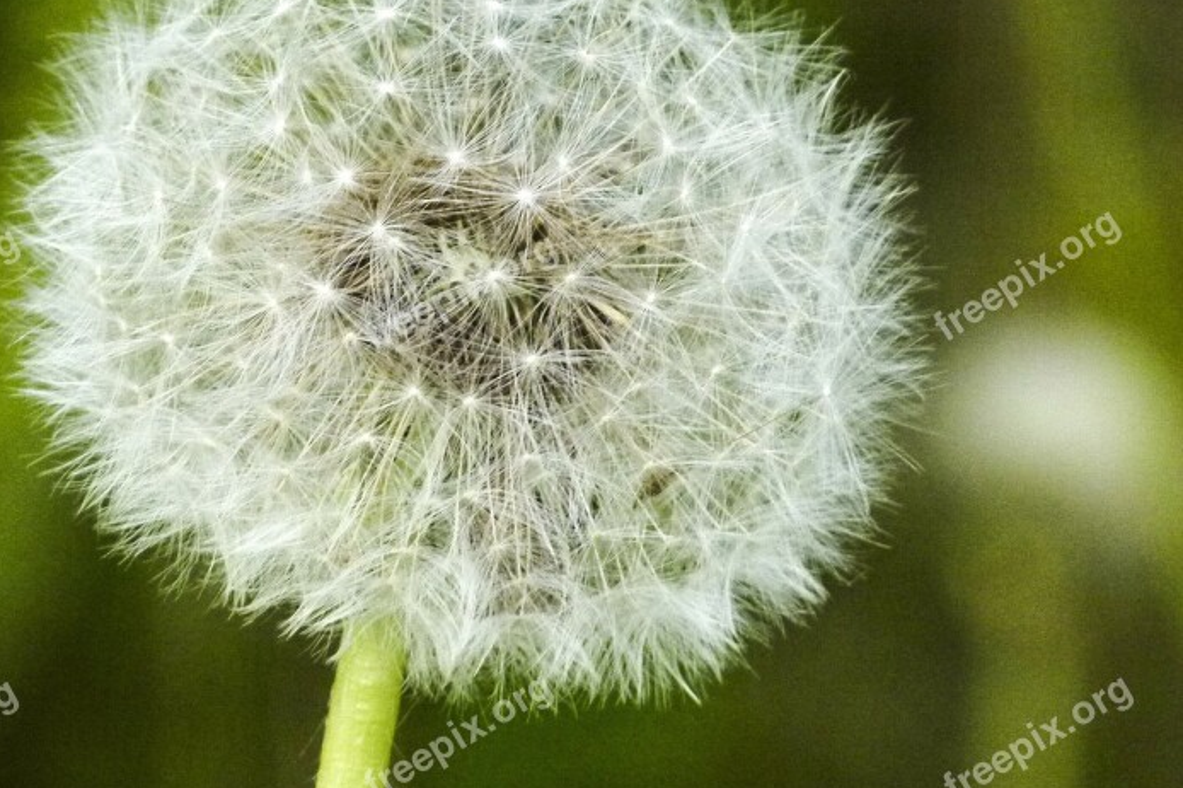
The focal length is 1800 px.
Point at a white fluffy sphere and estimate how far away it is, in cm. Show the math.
Pixel: (469, 287)
Edges: (67, 116), (885, 464)
Size in pixels = sqrt((885 - 67)^2 + (464 - 116)^2) = 889 px
True size: about 4.9 cm
Distance = focal length * true size / size in pixels = 1800 * 4.9 / 889 = 9.9 cm
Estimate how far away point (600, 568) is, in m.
0.099
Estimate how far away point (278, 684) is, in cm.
13.6
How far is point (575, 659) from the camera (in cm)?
10.1
